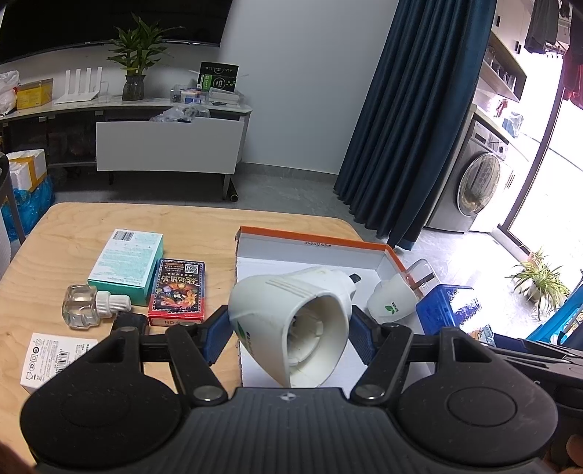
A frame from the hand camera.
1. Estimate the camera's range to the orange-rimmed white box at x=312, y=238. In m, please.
Roughly 0.378 metres from the viewpoint.
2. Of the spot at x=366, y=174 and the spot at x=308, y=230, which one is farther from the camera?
It would be the spot at x=366, y=174.
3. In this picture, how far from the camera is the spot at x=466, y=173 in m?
Around 1.467 metres.
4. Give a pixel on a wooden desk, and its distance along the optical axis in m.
x=71, y=232, 0.315 metres
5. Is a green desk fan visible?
no
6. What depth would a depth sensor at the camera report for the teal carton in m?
It's about 0.264 metres away.
